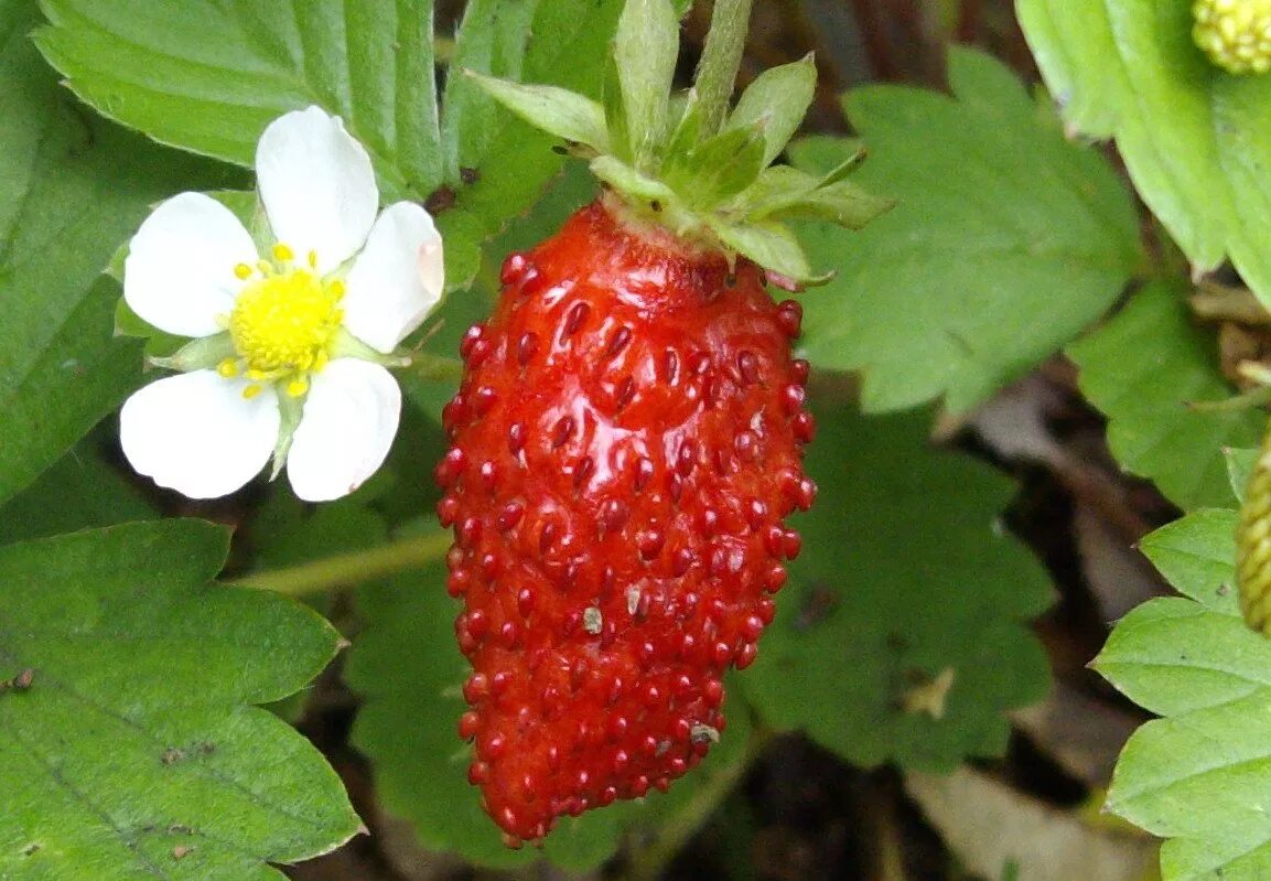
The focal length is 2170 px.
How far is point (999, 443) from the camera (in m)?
0.13
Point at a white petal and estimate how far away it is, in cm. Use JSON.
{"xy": [315, 185], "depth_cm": 8.6}
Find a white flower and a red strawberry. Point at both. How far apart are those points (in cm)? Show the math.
White flower: pixel (280, 321), depth ≈ 8.5 cm
Red strawberry: pixel (615, 513), depth ≈ 8.1 cm
Difference across the image ≈ 1.5 cm
Depth difference = 8.5 - 8.1 = 0.4 cm
Distance = √(difference across the image² + depth difference²) = √(1.5² + 0.4²) = 1.6 cm
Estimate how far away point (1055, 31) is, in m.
0.08
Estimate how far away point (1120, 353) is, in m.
0.10
